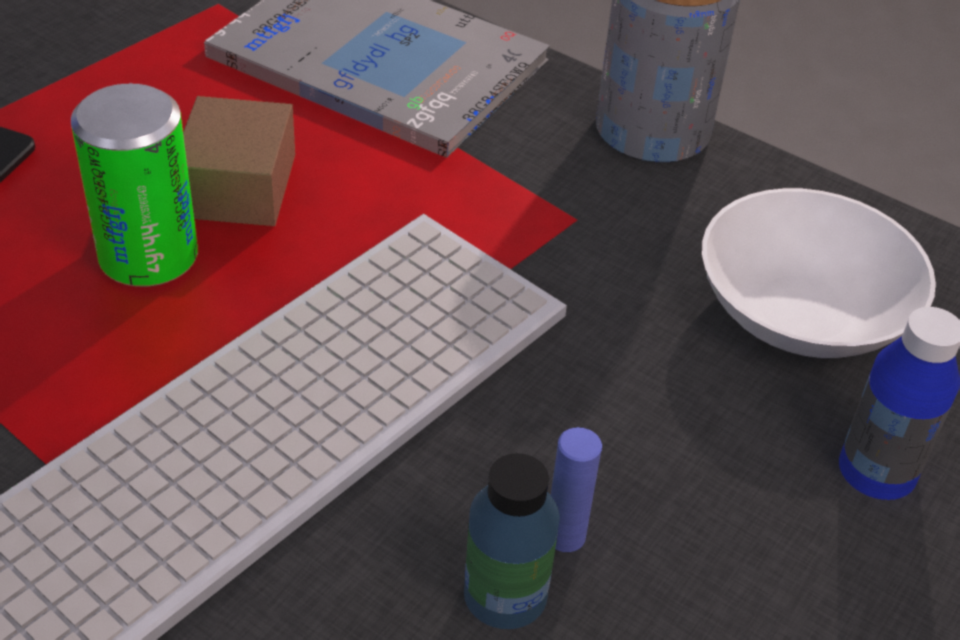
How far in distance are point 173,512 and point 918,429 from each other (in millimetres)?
419

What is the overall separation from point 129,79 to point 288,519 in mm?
462

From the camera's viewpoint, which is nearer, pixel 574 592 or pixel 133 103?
pixel 574 592

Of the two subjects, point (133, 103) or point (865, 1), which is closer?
point (133, 103)

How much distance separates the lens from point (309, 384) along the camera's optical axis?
0.827 m

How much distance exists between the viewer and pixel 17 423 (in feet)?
2.668

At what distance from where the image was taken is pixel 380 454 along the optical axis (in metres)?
0.798

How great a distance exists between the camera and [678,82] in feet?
3.171

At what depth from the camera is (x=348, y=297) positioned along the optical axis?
0.883 metres

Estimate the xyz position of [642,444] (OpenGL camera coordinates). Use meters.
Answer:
(0.099, -0.076, -0.827)

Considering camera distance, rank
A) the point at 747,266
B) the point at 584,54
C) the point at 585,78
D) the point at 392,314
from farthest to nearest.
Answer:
1. the point at 584,54
2. the point at 585,78
3. the point at 747,266
4. the point at 392,314

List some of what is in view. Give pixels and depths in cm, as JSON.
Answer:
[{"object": "bowl", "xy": [816, 271], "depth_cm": 94.0}, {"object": "box", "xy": [238, 159], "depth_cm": 92.7}]

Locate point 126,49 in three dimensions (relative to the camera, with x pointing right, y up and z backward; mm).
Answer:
(-285, 218, -1094)

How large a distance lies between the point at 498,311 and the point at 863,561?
0.893 ft

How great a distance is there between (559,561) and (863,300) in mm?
306

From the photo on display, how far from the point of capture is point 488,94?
1051 mm

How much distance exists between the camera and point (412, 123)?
3.346 feet

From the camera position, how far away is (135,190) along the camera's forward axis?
839 mm
